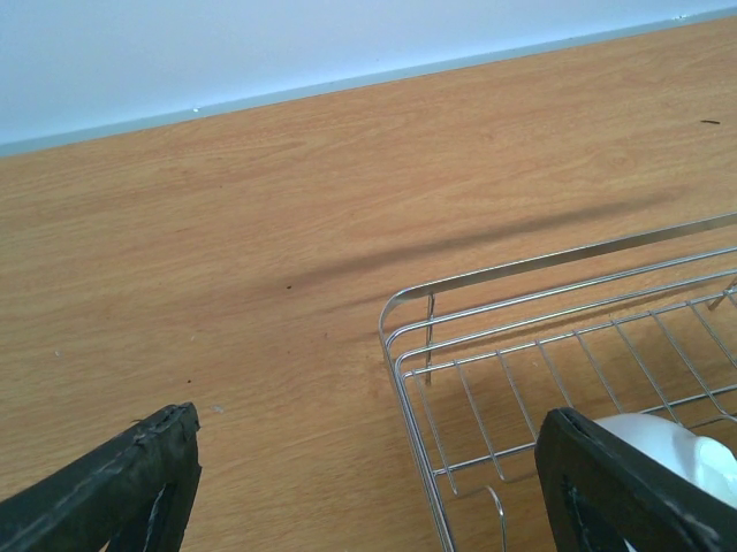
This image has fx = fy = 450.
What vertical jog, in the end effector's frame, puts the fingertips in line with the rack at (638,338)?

12.1 centimeters down.

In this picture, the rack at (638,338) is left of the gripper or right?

Right.

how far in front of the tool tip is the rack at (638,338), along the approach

21.5 centimeters.

